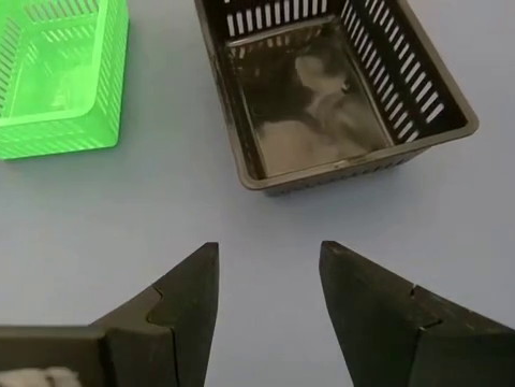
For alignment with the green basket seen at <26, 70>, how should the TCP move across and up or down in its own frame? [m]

0.17 m left; 0.05 m up

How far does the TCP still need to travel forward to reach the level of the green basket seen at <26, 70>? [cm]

About 18 cm

